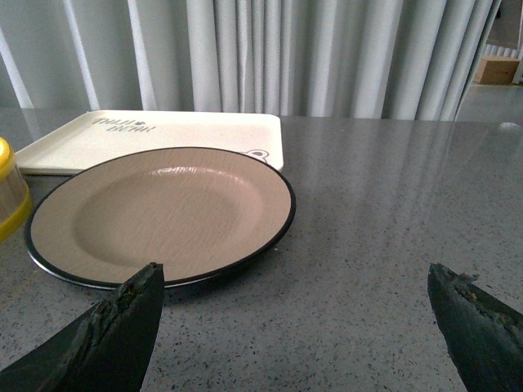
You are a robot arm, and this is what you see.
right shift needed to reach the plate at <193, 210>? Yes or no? No
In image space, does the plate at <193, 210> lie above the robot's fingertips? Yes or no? Yes.
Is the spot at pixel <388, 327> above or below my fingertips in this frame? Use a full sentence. In the frame, the spot at pixel <388, 327> is below the fingertips.
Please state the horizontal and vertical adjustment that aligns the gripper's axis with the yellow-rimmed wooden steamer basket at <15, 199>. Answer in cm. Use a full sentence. The in-plane displacement from the gripper axis to the yellow-rimmed wooden steamer basket at <15, 199> amounts to 25.7 cm to the left and 9.3 cm down.
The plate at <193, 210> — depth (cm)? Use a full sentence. From the lens, the plate at <193, 210> is about 31.9 cm away.
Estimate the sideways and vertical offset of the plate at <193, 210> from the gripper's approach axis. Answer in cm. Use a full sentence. The sideways and vertical offset from the gripper's axis to the plate at <193, 210> is 7.6 cm to the left and 9.9 cm down.
